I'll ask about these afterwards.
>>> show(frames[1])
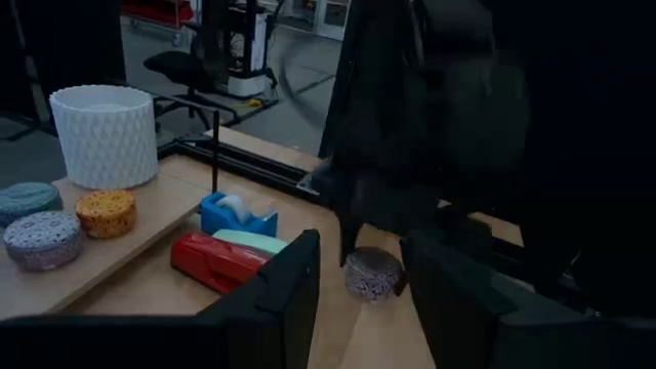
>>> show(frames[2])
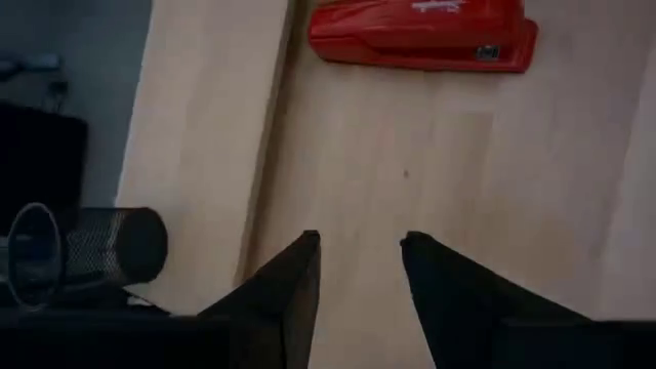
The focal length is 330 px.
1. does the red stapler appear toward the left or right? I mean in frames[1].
left
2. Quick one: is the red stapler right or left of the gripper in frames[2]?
right
